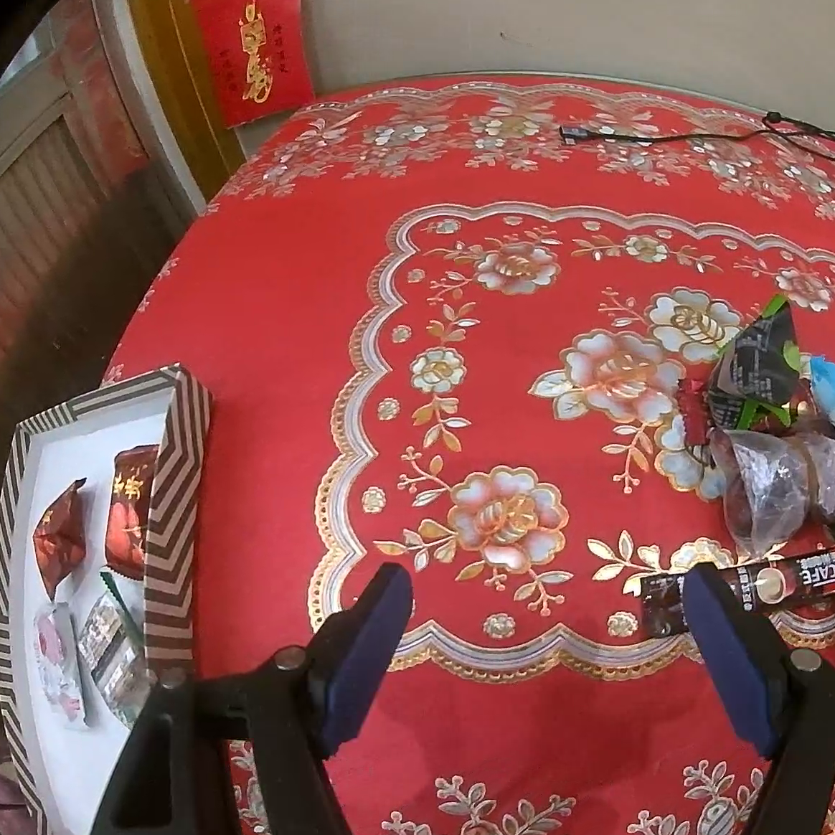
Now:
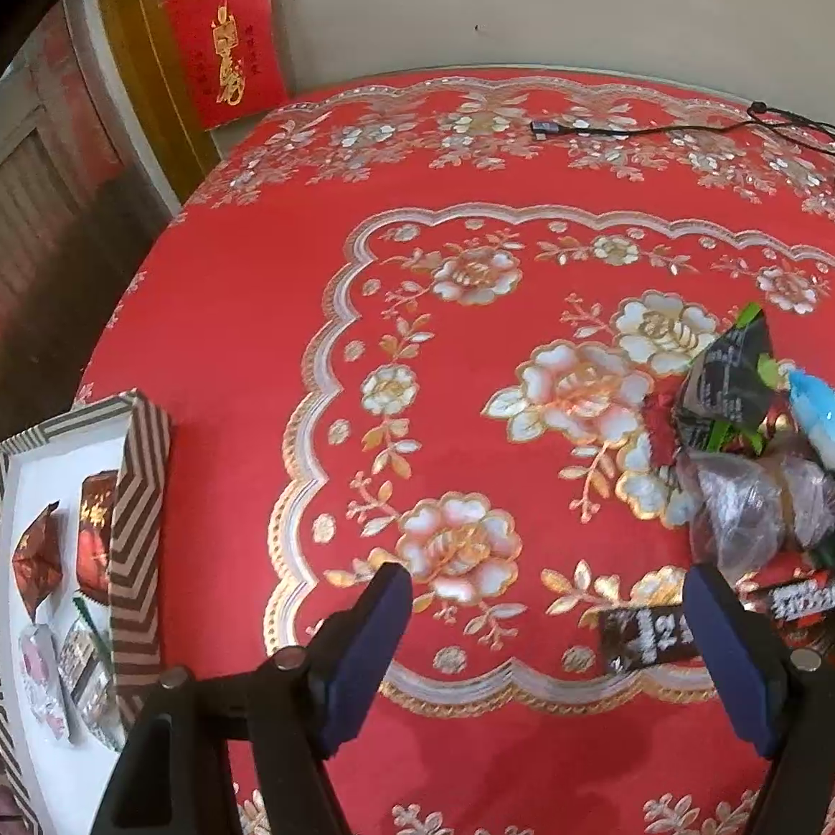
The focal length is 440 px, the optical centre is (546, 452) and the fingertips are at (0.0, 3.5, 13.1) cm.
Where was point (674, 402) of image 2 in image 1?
[706, 386]
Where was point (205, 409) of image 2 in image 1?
[246, 388]
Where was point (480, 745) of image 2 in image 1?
[527, 711]
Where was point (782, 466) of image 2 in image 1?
[806, 444]
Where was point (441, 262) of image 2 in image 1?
[483, 254]
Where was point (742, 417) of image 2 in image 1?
[772, 396]
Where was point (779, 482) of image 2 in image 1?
[805, 456]
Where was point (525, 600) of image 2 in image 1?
[572, 568]
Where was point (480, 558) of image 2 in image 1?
[529, 527]
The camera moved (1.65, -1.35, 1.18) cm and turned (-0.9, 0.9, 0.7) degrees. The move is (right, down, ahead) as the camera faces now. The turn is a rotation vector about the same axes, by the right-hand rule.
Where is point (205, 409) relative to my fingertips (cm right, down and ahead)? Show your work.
Same point in image 1: (246, 388)
Lens distortion: too large to triangulate
Estimated depth ≈ 18.3 cm
Right of the camera ≈ -18.2 cm
Down from the camera ≈ -2.3 cm
Offset = (right, down, depth) - fingertips = (-18.2, -2.3, 18.3) - (0.0, 3.5, 13.1) = (-18.2, -5.8, 5.2) cm
Between the fingers? no
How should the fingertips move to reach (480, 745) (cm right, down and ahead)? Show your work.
Same point in image 1: (527, 711)
Lens distortion: too large to triangulate
Estimated depth ≈ 14.0 cm
Right of the camera ≈ -2.5 cm
Down from the camera ≈ 11.2 cm
Offset = (right, down, depth) - fingertips = (-2.5, 11.2, 14.0) - (0.0, 3.5, 13.1) = (-2.5, 7.7, 0.9) cm
Between the fingers? no
